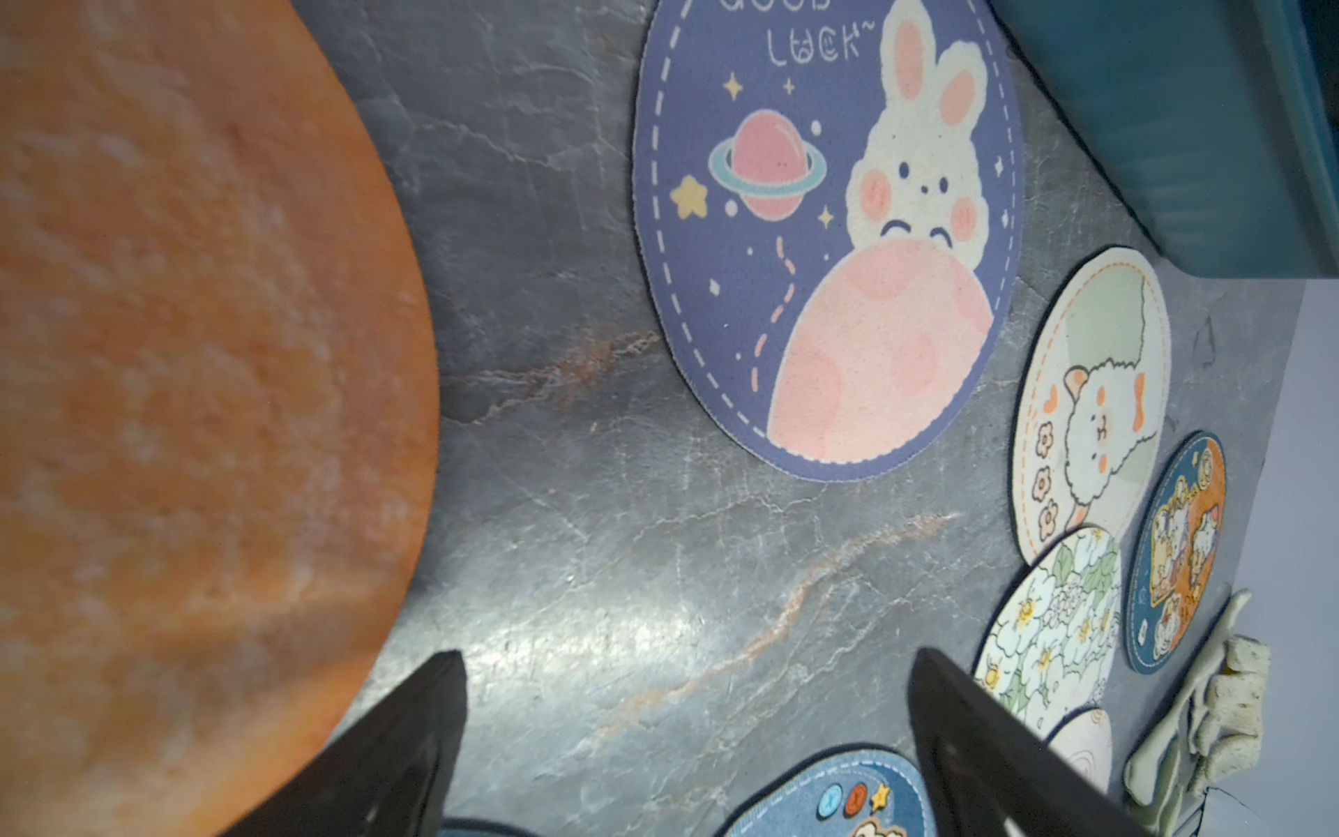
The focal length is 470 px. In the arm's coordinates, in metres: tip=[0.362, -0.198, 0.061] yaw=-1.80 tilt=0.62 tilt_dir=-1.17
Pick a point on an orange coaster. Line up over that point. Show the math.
Orange coaster: at (182, 397)
Where the gripper would land: (597, 587)
Gap right in the picture: about -0.077 m
Gap up in the picture: about 0.054 m
Picture right, in the arm's axes = (cos(yaw), sin(yaw)) = (cos(-1.80), sin(-1.80)) = (-0.227, -0.974)
Picture up, in the arm's axes = (-sin(yaw), cos(yaw)) = (0.974, -0.227)
Move = gap right * picture right + gap up * picture up = -0.077 * (-0.227, -0.974) + 0.054 * (0.974, -0.227) = (0.070, 0.063) m
Goal = tip + move = (0.362, -0.198) + (0.070, 0.063) = (0.432, -0.135) m
Length of the move = sqrt(0.070^2 + 0.063^2) = 0.094 m
Lined up to begin with (within 0.02 m)? 0.094 >= 0.02, so no
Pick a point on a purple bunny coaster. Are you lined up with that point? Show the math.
Purple bunny coaster: at (827, 238)
Where the gripper would land: (597, 587)
Gap right in the picture: about 0.077 m
Gap up in the picture: about 0.095 m
Picture right, in the arm's axes = (cos(yaw), sin(yaw)) = (cos(-1.80), sin(-1.80)) = (-0.227, -0.974)
Picture up, in the arm's axes = (-sin(yaw), cos(yaw)) = (0.974, -0.227)
Move = gap right * picture right + gap up * picture up = 0.077 * (-0.227, -0.974) + 0.095 * (0.974, -0.227) = (0.075, -0.097) m
Goal = tip + move = (0.362, -0.198) + (0.075, -0.097) = (0.437, -0.295) m
Length of the move = sqrt(0.075^2 + (-0.097)^2) = 0.123 m
Lined up (within 0.02 m)? 0.123 >= 0.02, so no
